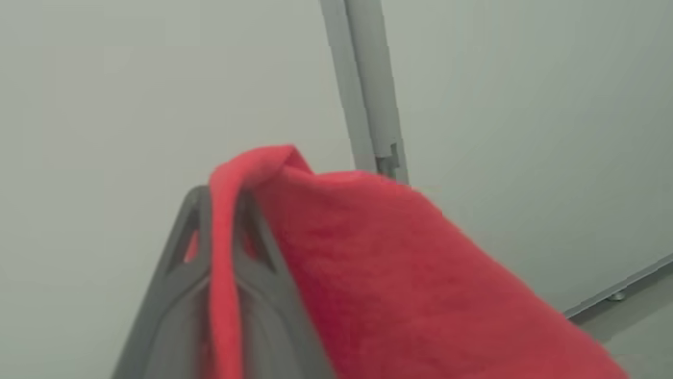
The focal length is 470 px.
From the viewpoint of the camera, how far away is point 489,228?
749 millimetres

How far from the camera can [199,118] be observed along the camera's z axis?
47.8 cm

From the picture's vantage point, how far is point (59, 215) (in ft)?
1.45

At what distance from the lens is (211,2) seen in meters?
0.44

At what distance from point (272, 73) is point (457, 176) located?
0.31 meters

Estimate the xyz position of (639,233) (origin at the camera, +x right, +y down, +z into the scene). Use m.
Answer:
(0.486, 0.067, 0.909)

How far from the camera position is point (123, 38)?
16.27 inches

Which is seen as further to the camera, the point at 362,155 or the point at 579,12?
the point at 579,12

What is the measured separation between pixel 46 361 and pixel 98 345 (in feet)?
0.19

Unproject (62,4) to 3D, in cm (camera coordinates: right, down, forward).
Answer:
(-24.3, -16.5, 37.6)

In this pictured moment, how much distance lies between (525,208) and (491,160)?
4.32 inches

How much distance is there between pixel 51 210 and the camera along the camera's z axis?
1.433 ft

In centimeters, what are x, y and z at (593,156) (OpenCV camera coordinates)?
(36.7, -5.2, 78.8)

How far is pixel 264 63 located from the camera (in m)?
0.49

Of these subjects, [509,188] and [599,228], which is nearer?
[509,188]

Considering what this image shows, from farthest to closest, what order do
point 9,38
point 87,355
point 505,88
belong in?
point 505,88
point 87,355
point 9,38

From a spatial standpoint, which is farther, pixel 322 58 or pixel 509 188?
pixel 509 188

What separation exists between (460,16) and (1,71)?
508 millimetres

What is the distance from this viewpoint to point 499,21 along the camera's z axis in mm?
623

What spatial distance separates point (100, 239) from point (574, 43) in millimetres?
645

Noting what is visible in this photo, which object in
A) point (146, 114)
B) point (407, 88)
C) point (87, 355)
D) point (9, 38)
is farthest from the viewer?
point (407, 88)

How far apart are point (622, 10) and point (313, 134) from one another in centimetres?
47.1

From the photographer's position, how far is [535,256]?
815 millimetres
